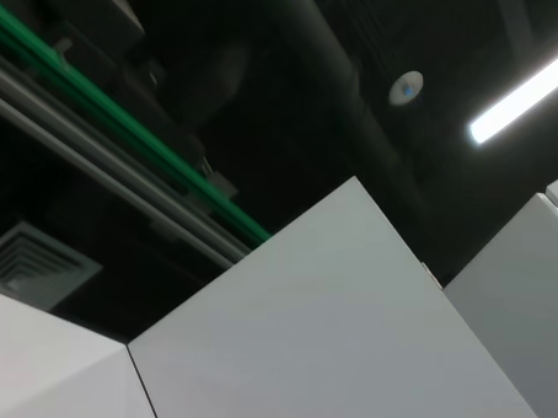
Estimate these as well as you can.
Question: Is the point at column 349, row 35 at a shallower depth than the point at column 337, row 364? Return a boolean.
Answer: False

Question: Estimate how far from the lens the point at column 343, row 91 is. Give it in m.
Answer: The depth is 3.49 m.

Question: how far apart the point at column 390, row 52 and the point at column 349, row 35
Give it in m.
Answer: Best guess: 0.33 m.

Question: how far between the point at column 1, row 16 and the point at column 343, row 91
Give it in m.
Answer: That's roughly 1.82 m.

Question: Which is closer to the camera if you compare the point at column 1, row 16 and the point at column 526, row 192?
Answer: Going with the point at column 1, row 16.

